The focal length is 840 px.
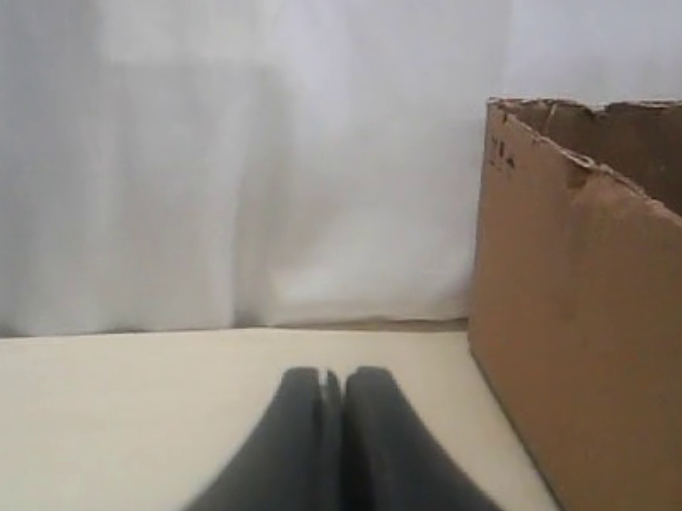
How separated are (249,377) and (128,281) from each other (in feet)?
0.46

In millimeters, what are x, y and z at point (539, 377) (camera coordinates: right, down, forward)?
(124, 76, 526)

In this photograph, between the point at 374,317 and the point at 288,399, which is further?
the point at 374,317

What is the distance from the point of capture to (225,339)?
0.69 metres

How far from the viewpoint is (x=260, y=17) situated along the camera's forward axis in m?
0.62

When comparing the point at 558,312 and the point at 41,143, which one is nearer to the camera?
the point at 558,312

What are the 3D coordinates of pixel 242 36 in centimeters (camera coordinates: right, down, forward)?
(-7.3, -16.3, 62.5)

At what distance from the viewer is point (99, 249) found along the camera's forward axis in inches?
26.66

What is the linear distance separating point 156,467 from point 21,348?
0.693ft

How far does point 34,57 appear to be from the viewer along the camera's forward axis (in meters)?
0.61

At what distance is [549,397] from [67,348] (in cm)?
38.2

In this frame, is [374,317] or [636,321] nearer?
[636,321]

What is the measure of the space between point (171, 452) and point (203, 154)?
0.23 meters

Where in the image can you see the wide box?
(657,418)

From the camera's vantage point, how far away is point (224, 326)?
0.71 metres

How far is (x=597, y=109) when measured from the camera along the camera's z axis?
2.084 feet

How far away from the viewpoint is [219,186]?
2.179 ft

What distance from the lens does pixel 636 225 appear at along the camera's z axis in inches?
15.69
